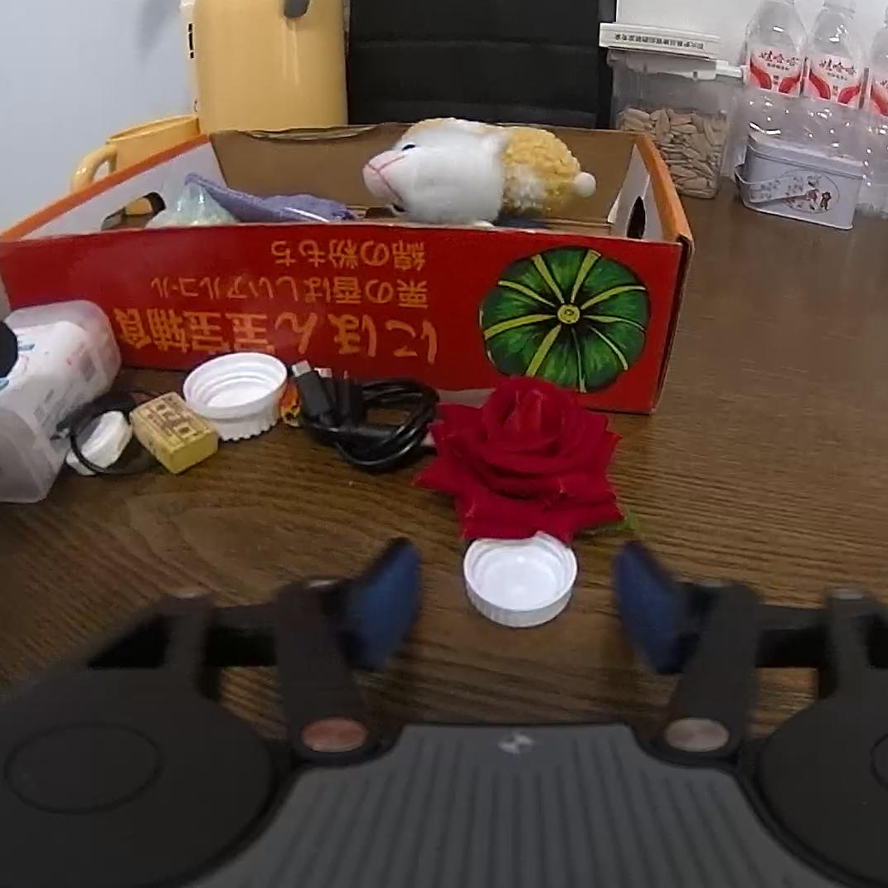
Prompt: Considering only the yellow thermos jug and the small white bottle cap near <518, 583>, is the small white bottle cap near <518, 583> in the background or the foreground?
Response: the foreground

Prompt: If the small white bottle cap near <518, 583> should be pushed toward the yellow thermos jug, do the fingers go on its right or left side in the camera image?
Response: right

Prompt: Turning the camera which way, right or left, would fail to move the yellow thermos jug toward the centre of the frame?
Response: right

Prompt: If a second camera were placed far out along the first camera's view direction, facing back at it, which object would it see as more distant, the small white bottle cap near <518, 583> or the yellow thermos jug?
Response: the small white bottle cap

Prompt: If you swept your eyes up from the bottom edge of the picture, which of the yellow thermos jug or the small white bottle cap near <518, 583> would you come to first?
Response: the small white bottle cap

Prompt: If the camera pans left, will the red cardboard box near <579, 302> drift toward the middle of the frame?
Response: no

